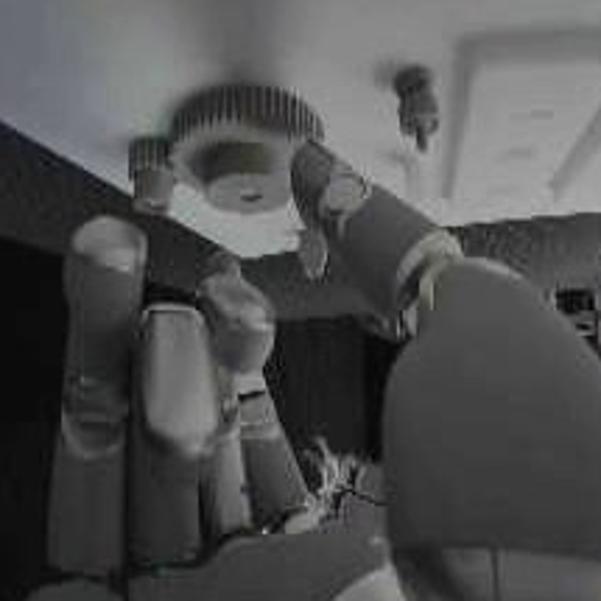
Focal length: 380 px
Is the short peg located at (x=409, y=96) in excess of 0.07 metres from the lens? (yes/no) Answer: Yes.
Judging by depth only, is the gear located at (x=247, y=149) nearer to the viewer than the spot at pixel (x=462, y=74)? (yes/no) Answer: No.
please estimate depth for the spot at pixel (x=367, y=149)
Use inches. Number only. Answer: 6.3
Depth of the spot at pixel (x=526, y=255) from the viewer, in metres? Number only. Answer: 0.341
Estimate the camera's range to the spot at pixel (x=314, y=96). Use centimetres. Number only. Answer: 12.6
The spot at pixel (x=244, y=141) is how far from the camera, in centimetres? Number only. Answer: 12.8
